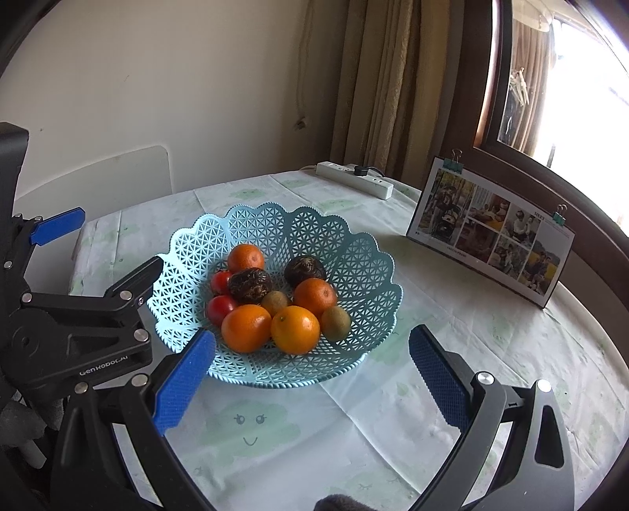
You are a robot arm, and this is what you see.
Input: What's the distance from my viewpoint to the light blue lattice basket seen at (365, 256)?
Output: 24.4 cm
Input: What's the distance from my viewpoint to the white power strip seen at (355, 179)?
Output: 50.6 cm
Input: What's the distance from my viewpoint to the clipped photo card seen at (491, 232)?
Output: 29.9 cm
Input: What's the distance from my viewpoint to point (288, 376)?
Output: 14.7 cm
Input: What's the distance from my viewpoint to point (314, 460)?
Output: 12.1 cm
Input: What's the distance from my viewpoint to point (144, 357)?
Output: 8.6 cm
